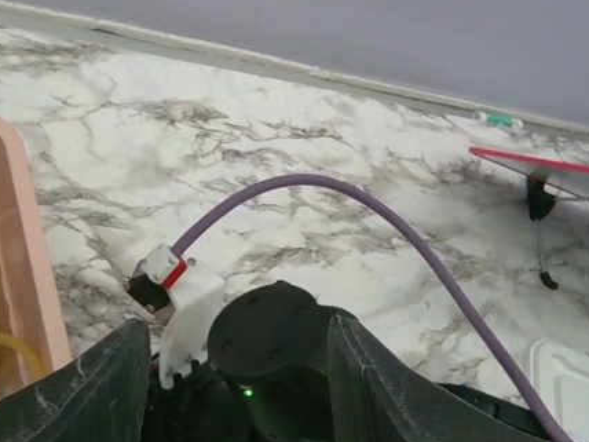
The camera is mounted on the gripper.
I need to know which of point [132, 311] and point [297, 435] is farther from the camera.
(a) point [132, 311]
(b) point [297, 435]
(a)

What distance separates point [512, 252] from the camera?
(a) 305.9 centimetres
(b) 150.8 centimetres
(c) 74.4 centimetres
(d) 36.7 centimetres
(c)

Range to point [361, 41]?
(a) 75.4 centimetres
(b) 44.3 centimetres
(a)

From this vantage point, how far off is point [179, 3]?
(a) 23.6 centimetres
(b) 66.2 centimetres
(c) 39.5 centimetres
(b)

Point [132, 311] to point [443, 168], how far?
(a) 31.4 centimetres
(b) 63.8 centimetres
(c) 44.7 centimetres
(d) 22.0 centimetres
(c)

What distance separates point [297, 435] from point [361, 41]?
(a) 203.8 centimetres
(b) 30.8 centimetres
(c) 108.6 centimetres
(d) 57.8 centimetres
(d)

